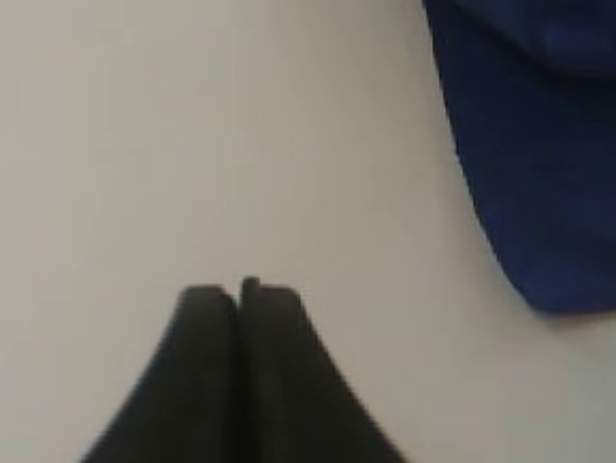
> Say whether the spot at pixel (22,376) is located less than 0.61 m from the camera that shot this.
yes
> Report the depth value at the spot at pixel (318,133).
approx. 0.402 m
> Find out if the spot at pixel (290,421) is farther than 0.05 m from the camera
yes
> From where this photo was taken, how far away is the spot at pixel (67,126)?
approx. 0.397 m
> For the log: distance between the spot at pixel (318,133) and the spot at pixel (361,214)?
approx. 0.037 m
